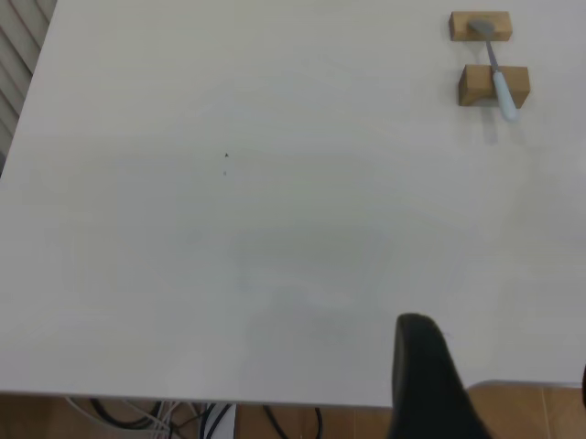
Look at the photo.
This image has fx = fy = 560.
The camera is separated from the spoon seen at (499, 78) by 544 millimetres.
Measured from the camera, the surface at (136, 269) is 508 millimetres away.
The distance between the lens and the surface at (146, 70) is 610 millimetres.
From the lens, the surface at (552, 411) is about 1298 millimetres away.
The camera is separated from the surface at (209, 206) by 534 millimetres.
